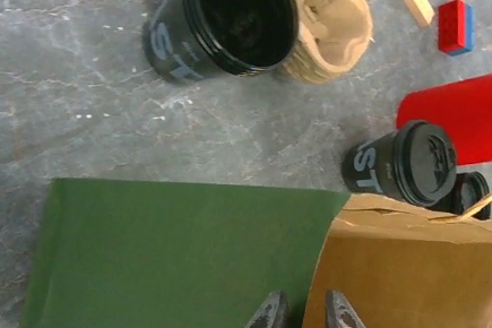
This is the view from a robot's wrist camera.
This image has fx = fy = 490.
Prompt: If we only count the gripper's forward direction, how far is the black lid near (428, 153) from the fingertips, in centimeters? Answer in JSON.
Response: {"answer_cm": 29.8}

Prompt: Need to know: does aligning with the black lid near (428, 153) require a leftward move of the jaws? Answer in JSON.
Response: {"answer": false}

